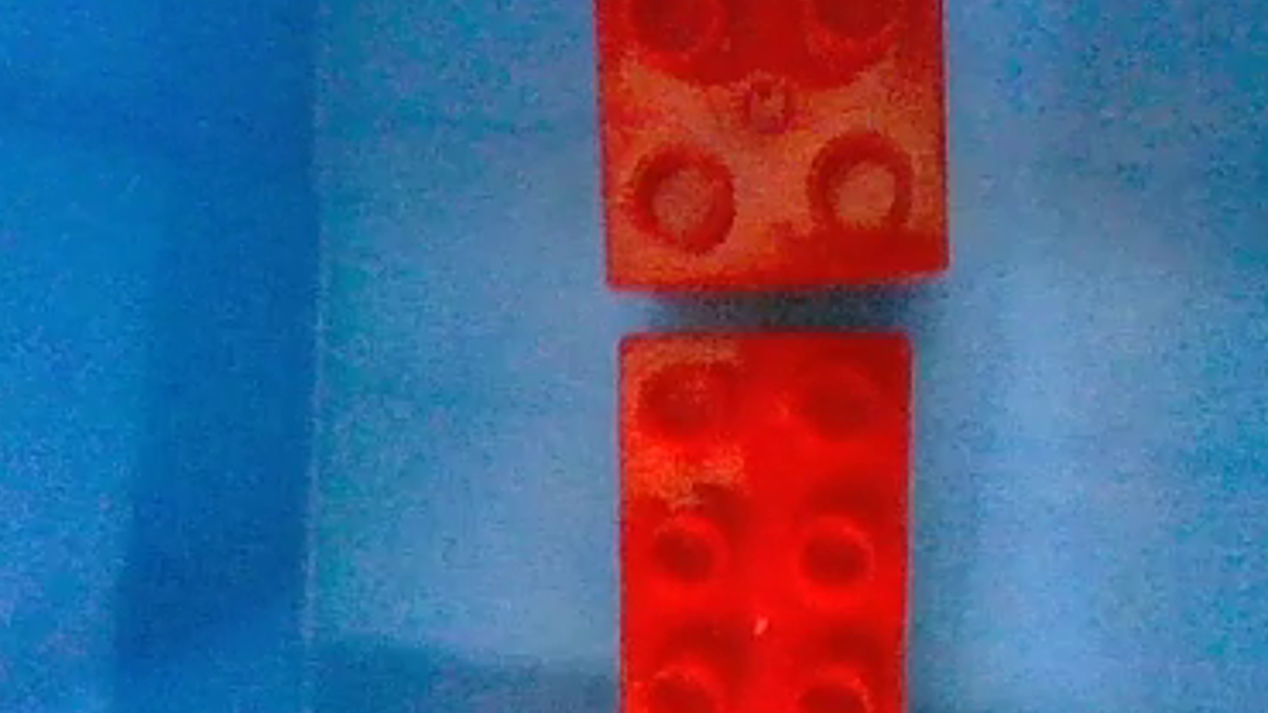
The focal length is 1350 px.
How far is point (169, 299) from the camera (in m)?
0.136
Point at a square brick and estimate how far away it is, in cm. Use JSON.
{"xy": [776, 104], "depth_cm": 11.9}
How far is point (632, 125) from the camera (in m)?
0.122
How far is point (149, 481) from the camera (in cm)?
13.5
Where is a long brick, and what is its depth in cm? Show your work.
Location: (769, 611)
Edges: (622, 617), (906, 617)
Span in pixels = 906 - 622 = 284 px
Physical span ≈ 3.1 cm
Distance = focal length * physical span / span in pixels = 1350 * 3.1 / 284 = 14.7 cm
